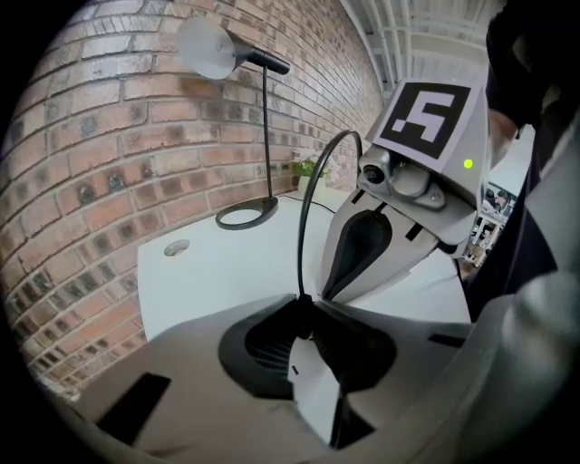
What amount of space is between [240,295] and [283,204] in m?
0.351

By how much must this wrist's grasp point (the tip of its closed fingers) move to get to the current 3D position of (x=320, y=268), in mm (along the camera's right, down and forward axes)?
(22, 13, 101)

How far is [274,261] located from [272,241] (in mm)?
59

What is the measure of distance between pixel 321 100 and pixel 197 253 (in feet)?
2.767

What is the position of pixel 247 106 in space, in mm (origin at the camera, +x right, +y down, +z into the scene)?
(-161, -361, 315)

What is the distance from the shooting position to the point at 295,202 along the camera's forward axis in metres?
0.489

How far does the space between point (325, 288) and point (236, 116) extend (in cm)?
46.4

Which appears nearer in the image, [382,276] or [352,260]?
[382,276]

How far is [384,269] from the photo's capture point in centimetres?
10.3

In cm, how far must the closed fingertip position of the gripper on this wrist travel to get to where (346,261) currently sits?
4.9

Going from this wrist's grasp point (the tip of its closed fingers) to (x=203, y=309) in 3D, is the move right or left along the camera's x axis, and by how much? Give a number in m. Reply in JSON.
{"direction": "left", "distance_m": 0.127}

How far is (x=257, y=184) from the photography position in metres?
0.458

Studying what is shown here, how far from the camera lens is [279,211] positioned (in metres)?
0.407

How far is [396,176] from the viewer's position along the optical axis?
10.1 centimetres

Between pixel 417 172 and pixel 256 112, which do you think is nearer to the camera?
pixel 417 172

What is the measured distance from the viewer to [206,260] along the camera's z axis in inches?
8.00

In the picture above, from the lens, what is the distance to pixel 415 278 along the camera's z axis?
0.624 feet

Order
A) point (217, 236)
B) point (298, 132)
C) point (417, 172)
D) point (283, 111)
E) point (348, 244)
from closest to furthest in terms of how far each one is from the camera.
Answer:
point (417, 172)
point (348, 244)
point (217, 236)
point (283, 111)
point (298, 132)

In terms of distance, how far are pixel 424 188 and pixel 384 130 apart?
0.201 ft

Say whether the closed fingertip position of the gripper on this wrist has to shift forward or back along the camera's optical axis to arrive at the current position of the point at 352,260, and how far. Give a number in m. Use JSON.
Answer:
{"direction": "forward", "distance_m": 0.029}

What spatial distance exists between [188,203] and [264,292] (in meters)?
0.309

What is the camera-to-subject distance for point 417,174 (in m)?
0.090

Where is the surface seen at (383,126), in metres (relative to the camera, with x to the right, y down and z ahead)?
(0.074, -0.091, 0.096)

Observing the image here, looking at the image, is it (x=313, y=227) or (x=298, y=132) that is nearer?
(x=313, y=227)

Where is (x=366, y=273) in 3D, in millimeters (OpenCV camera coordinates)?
(57, 41, 110)

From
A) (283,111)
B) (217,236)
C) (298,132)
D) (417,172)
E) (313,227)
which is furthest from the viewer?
(298,132)

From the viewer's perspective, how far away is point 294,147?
538 millimetres
